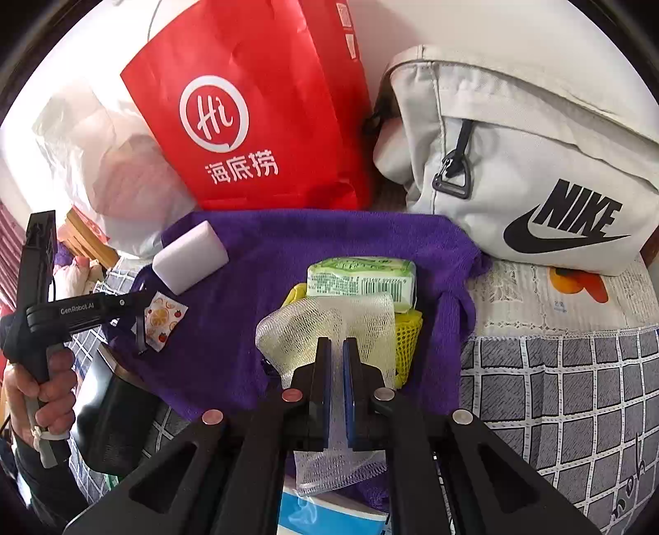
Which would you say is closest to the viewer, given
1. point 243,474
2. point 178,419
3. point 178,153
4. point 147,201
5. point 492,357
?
point 243,474

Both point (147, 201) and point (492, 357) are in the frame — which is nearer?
point (492, 357)

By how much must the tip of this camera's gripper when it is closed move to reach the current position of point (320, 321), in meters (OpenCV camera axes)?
(-0.009, -0.014, 0.009)

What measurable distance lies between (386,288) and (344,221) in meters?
0.095

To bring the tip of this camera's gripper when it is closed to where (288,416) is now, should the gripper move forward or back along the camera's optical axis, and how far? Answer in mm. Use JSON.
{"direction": "back", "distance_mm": 59}

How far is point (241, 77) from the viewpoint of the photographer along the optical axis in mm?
144

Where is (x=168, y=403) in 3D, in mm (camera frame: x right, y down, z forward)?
(-132, 98, 152)

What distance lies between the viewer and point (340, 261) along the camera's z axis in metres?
0.181

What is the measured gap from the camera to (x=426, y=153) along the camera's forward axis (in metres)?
0.181

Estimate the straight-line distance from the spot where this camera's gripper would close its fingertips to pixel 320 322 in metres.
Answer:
0.018

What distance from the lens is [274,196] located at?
248mm

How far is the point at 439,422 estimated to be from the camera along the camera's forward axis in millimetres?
67

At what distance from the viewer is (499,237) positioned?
0.177 meters

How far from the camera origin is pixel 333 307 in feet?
0.465

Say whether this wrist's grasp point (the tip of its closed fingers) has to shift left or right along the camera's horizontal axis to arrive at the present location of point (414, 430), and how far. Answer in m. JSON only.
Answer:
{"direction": "right", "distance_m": 0.021}

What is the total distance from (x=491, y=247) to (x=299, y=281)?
175 millimetres

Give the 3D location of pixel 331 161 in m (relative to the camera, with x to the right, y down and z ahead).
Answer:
(-0.003, -0.101, 0.201)

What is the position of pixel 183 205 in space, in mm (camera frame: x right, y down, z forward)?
(-218, -107, 309)

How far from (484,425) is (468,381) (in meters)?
0.107

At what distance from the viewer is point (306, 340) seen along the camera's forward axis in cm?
13.7

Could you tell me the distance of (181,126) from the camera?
19.2 cm

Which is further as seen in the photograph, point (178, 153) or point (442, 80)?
point (178, 153)

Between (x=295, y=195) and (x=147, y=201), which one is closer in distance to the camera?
(x=295, y=195)

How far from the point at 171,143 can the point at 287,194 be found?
6.23 inches

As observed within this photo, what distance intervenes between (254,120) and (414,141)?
0.135m

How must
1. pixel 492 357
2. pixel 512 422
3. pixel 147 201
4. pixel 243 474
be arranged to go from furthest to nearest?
pixel 147 201, pixel 492 357, pixel 512 422, pixel 243 474

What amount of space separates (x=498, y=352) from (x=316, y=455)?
0.142 meters
